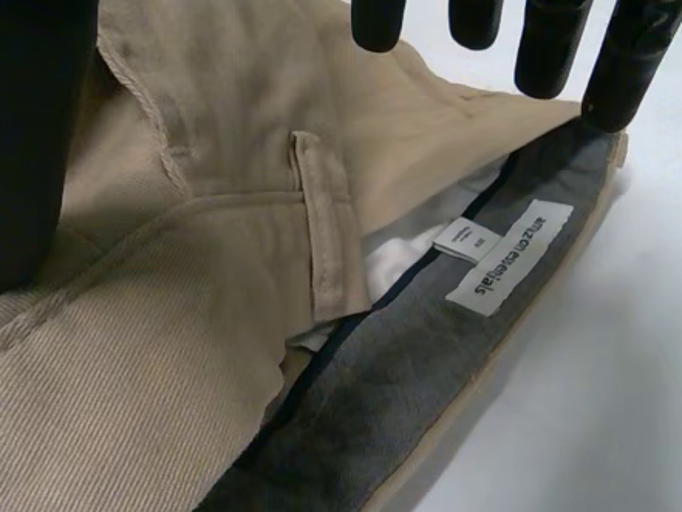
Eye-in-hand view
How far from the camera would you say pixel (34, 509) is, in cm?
9.6

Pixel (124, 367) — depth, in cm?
11.6

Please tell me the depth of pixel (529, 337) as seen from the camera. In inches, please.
7.8

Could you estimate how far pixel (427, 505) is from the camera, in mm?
157

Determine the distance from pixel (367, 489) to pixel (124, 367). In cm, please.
7.2

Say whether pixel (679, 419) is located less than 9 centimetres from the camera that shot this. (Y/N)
N

